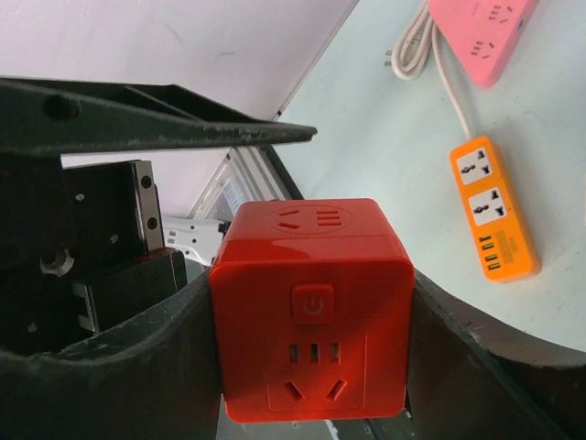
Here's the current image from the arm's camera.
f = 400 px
From this vantage point, how far off is the pink power strip near [479, 22]?
A. 0.116 m
B. 0.182 m
C. 0.285 m
D. 0.446 m
Answer: D.
Verify: point [580, 154] has smaller depth from the camera than the red cube socket near [311, 313].
A. No
B. Yes
Answer: A.
By how much does the camera's distance to point [342, 196] exceed its distance to point [244, 224]?
A. 0.476 m
B. 0.812 m
C. 0.280 m
Answer: A.
What's the depth of point [195, 373] in this frame?
A. 0.096 m
B. 0.149 m
Answer: A.
Say how much deeper point [229, 60] sits than point [40, 175].
A. 1.787 m
B. 1.023 m
C. 0.586 m
Answer: C.
Has point [143, 333] got more than 0.1 m of space between it and the camera?
A. No
B. Yes
Answer: A.
need distance point [143, 333] to the pink power strip near [479, 22]
A. 0.776 m
B. 1.805 m
C. 1.184 m
D. 0.509 m
Answer: D.
